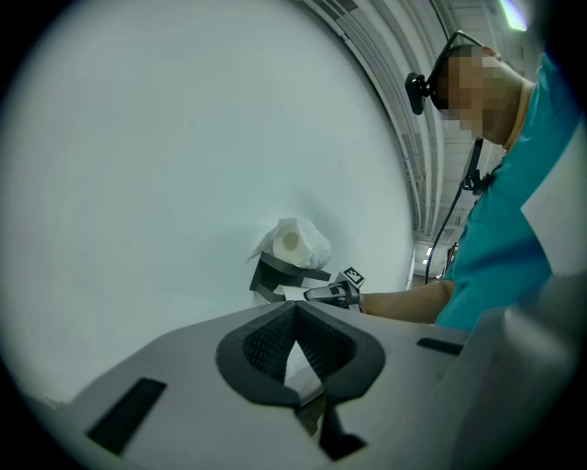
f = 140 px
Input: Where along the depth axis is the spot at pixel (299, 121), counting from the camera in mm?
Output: 344 mm
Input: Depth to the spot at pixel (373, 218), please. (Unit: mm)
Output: 773 mm
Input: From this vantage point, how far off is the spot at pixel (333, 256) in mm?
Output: 513 mm
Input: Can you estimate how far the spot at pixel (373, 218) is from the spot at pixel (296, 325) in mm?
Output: 842 mm
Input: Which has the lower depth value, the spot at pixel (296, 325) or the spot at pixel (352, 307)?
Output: the spot at pixel (296, 325)
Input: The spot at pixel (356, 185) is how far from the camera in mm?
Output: 590 mm
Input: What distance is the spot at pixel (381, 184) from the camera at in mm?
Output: 841 mm
